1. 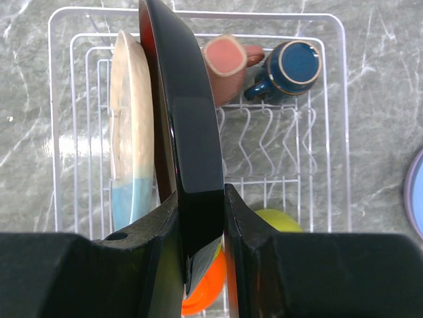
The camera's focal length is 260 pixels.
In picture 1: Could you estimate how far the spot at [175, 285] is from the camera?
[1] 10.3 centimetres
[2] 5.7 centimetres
1
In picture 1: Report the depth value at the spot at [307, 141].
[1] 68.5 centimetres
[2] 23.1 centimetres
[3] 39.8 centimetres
3
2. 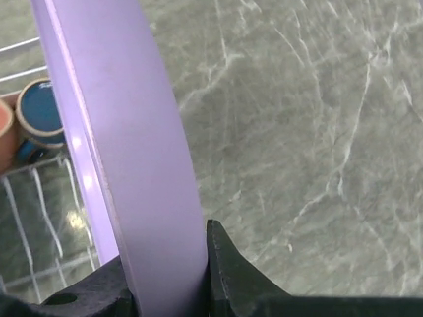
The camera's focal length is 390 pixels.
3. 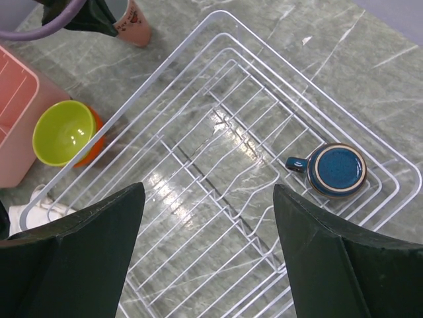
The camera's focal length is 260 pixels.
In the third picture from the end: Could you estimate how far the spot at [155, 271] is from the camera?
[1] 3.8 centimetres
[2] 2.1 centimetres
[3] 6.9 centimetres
3
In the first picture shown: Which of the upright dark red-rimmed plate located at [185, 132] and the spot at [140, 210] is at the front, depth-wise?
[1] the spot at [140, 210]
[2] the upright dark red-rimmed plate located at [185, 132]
2
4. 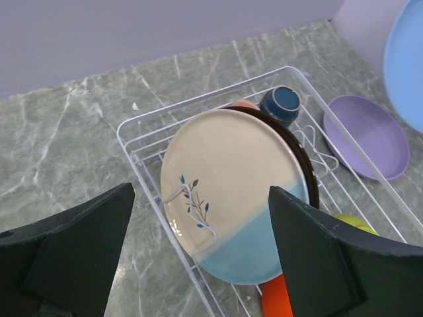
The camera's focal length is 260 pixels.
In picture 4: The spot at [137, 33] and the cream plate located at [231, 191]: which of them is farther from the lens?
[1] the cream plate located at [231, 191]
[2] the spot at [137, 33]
2
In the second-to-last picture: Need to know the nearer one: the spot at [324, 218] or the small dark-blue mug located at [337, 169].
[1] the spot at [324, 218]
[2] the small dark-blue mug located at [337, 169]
1
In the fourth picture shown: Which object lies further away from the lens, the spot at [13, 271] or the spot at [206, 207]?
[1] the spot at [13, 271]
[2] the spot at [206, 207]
2
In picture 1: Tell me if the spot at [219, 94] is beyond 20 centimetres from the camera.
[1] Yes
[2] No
1
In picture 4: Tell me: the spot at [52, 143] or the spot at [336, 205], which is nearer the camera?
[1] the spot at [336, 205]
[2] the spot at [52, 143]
2
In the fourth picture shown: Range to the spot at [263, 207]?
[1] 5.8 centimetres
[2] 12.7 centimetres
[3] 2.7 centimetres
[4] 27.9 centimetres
4
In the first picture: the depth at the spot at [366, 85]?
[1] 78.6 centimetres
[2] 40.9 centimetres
2
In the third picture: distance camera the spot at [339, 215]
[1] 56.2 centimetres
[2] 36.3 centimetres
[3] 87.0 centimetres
2
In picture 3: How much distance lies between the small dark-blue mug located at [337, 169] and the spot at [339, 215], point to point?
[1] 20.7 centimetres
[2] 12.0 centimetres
2
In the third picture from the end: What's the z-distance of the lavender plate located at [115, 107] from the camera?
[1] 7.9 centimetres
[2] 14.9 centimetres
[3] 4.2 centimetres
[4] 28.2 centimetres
1
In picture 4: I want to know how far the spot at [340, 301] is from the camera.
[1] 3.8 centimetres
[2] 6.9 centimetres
2
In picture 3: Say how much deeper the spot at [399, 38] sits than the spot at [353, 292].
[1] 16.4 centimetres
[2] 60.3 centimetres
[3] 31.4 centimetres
3
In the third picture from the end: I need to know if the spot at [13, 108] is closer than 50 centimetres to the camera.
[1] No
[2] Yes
2
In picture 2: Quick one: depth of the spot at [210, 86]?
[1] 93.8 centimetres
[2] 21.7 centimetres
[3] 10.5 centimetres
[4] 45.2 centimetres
4
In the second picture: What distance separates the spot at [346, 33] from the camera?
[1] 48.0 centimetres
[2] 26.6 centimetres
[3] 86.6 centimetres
1
